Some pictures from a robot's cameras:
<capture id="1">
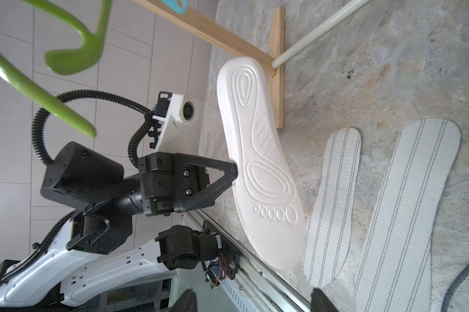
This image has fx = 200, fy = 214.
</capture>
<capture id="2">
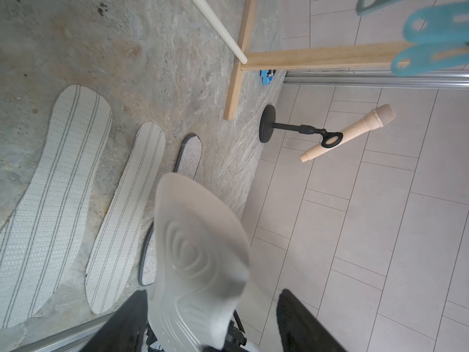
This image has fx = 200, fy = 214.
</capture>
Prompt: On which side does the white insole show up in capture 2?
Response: Left

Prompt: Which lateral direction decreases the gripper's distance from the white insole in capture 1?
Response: Right

